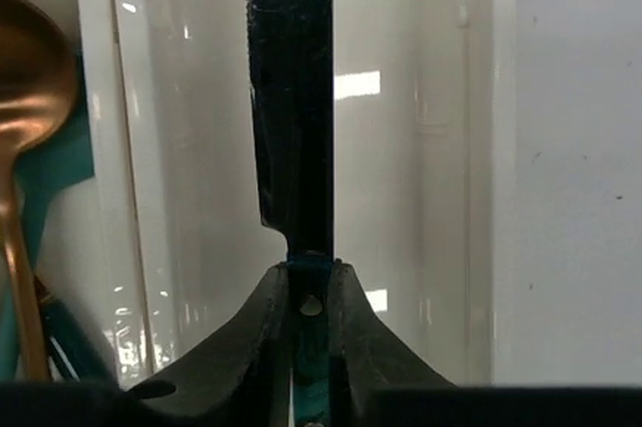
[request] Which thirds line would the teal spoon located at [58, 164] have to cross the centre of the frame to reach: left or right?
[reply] right
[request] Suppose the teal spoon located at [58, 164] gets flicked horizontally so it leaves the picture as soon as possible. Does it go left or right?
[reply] left
